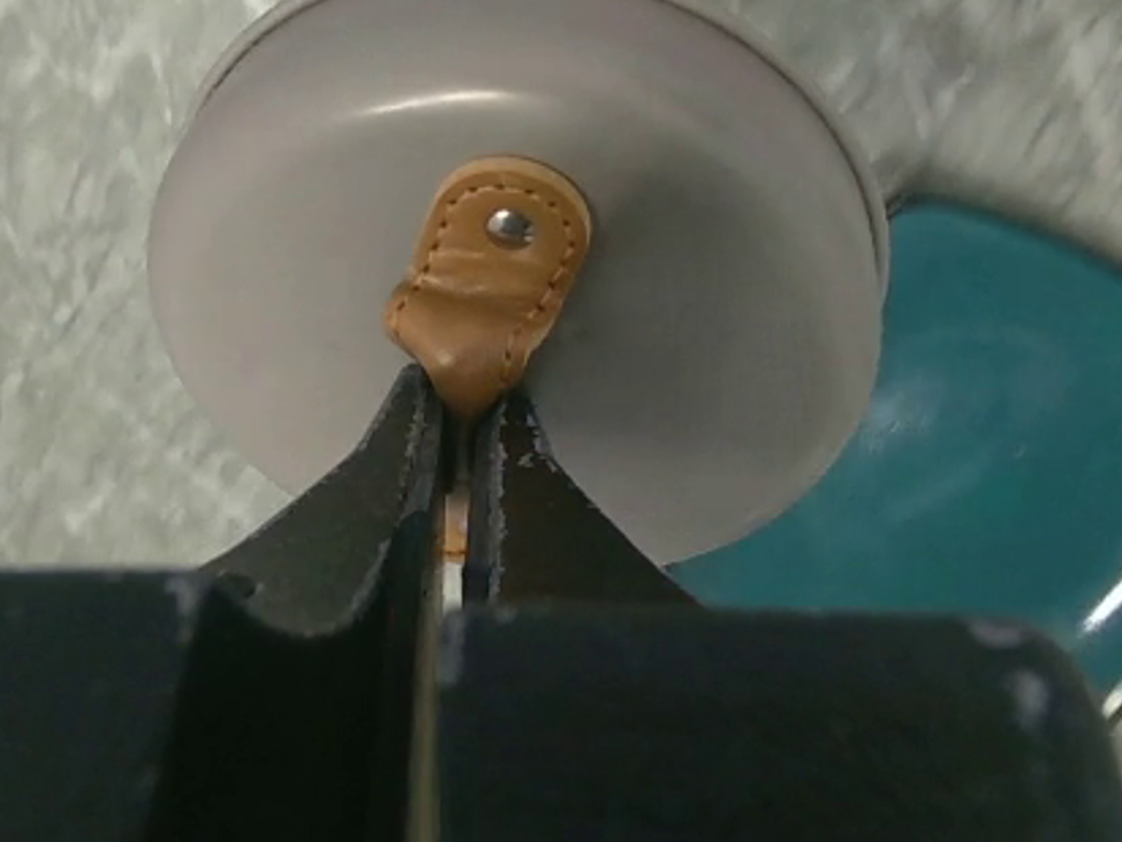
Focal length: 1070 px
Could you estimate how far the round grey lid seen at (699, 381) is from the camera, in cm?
Estimated at 14 cm.
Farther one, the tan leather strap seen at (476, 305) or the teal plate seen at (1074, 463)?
The teal plate is more distant.
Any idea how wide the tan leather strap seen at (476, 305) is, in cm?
Around 2 cm, I'd say.
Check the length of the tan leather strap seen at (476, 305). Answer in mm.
29 mm end to end.
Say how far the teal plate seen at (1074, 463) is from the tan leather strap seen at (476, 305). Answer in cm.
It comes to 32 cm.
